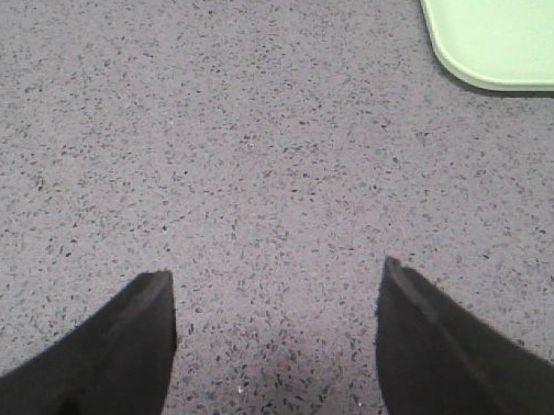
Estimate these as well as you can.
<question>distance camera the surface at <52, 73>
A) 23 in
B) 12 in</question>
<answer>B</answer>
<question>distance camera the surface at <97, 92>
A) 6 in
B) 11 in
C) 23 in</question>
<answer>B</answer>
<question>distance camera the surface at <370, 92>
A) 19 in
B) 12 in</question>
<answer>B</answer>
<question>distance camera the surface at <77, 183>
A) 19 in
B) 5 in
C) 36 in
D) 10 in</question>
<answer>D</answer>
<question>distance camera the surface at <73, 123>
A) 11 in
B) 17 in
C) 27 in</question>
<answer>A</answer>
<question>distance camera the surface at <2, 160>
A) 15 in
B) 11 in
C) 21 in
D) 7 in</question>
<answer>B</answer>
